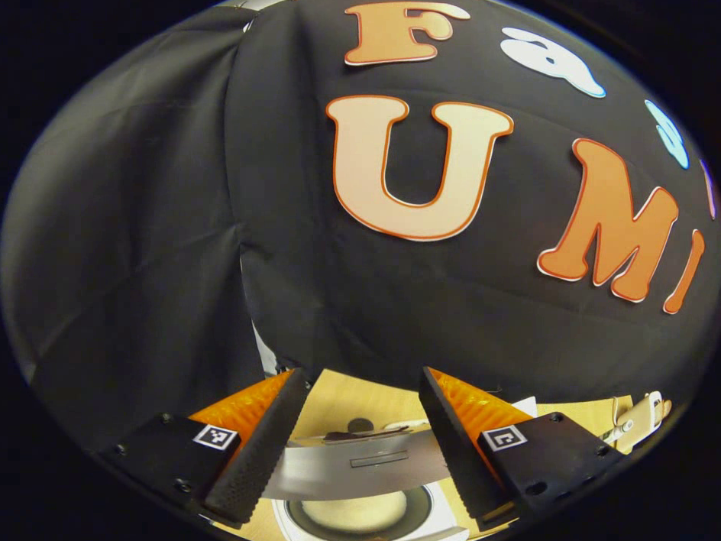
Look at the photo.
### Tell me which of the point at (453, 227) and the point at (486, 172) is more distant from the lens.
point at (453, 227)

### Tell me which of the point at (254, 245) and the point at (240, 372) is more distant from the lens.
point at (240, 372)

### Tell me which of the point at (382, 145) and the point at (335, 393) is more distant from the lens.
point at (335, 393)

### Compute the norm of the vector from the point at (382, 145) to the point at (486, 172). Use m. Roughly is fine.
0.19

